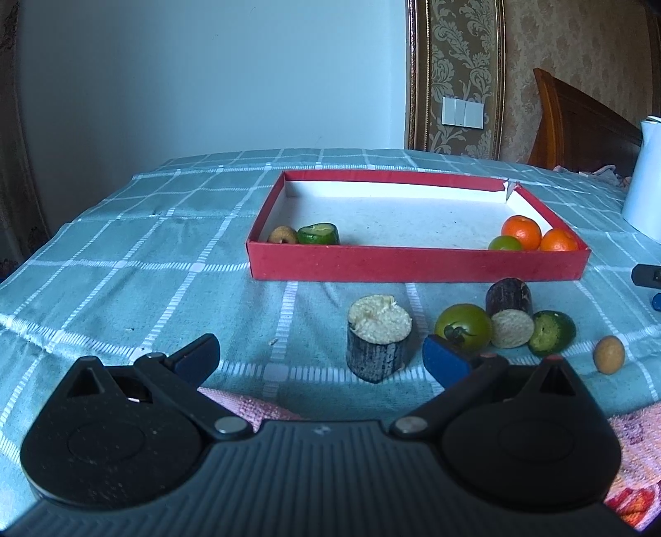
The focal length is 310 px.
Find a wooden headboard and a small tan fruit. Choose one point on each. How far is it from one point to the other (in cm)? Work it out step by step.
Wooden headboard: at (568, 131), depth ≈ 86.3 cm
Small tan fruit: at (283, 234), depth ≈ 24.2 cm
Offset across the image ≈ 115.3 cm
Depth offset = 86.3 - 24.2 = 62.1 cm
Total distance = √(offset across the image² + depth offset²) = √(115.3² + 62.1²) = 131.0 cm
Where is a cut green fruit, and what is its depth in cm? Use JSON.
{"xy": [554, 334], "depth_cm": 14.7}
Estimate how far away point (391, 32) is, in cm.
71.3
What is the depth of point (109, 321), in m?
0.19
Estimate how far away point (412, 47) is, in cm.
68.2
